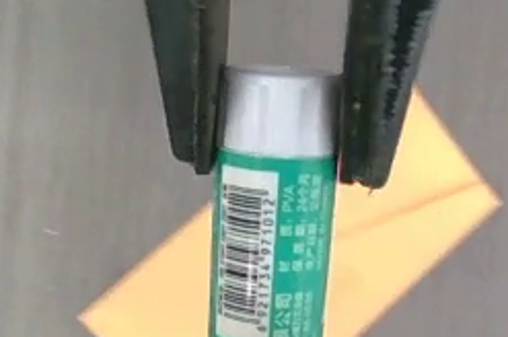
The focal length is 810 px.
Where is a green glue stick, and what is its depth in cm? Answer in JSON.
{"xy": [276, 173], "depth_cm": 11.4}
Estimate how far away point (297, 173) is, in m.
0.12
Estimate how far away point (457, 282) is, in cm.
46.9
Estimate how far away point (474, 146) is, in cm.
46.4
